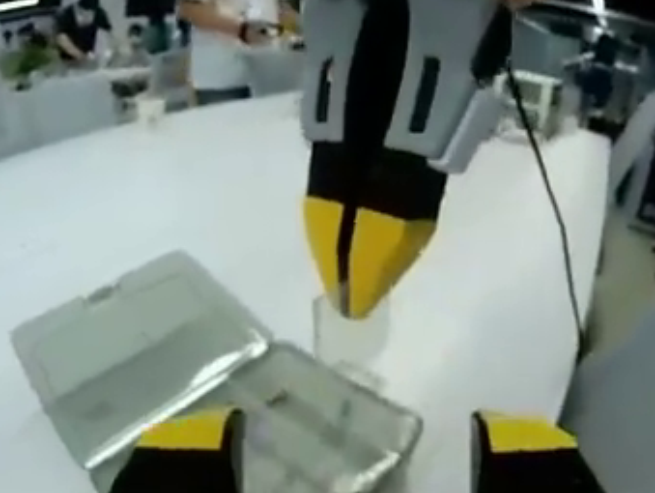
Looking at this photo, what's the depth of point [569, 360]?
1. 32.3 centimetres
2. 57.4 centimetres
1
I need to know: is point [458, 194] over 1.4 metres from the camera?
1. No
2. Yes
1
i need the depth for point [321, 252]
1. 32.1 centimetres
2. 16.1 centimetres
2
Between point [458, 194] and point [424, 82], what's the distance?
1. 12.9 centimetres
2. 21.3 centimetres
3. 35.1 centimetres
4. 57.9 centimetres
4
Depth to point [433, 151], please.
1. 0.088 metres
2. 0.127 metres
2
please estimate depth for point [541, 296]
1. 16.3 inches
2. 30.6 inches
1
